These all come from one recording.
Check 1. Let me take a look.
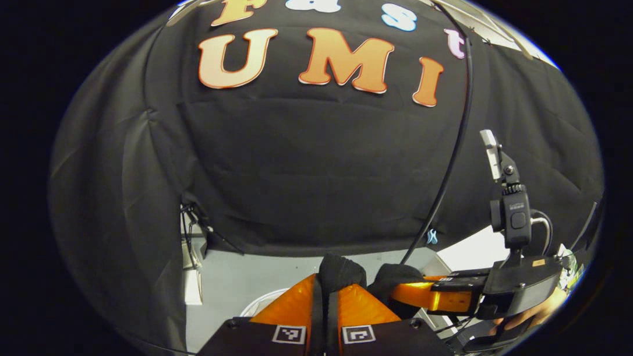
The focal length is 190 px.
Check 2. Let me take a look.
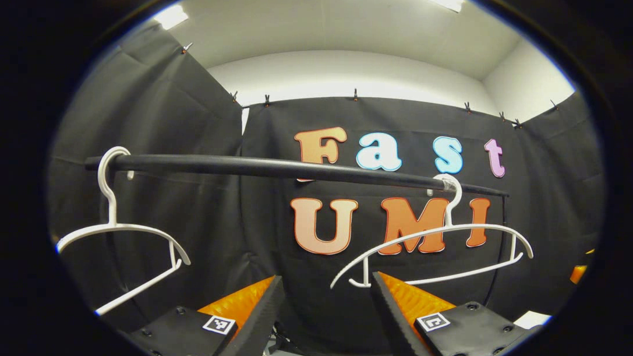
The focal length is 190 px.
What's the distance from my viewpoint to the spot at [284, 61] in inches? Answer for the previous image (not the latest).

22 inches

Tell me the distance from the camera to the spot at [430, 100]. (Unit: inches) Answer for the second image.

40 inches

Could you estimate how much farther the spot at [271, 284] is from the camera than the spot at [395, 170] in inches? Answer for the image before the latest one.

9 inches

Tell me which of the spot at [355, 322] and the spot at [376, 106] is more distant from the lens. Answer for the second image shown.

the spot at [376, 106]

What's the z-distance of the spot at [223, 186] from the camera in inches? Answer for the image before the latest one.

34 inches

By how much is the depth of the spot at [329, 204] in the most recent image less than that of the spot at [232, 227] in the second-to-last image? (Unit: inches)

5 inches

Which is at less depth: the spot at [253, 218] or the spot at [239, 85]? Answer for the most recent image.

the spot at [253, 218]

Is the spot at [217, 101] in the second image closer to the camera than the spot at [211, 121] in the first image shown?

no

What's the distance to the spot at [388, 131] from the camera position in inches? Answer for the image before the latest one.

29 inches

